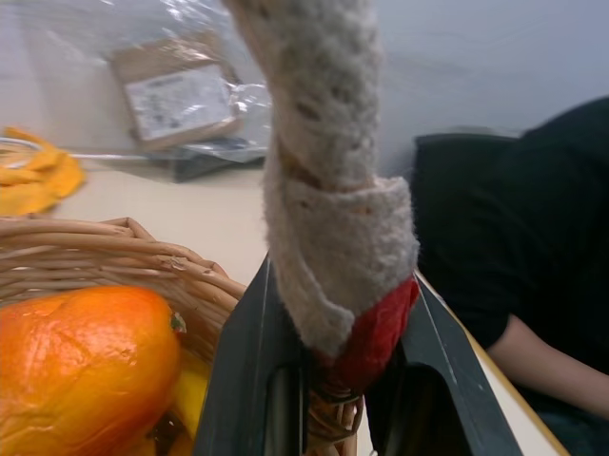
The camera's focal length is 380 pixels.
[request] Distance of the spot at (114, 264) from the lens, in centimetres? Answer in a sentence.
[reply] Along the camera's viewing axis, the spot at (114, 264) is 16 centimetres out.
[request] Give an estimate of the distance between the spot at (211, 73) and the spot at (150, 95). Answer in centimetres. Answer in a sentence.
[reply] In the real scene, the spot at (211, 73) and the spot at (150, 95) are separated by 9 centimetres, point to point.
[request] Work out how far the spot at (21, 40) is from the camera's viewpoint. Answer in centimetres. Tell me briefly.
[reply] The spot at (21, 40) sits 48 centimetres from the camera.
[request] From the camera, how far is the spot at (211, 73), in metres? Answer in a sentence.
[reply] The distance from the camera to the spot at (211, 73) is 0.52 metres.
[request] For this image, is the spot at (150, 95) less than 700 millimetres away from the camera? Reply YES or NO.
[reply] YES
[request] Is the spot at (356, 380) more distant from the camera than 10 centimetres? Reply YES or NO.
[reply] NO
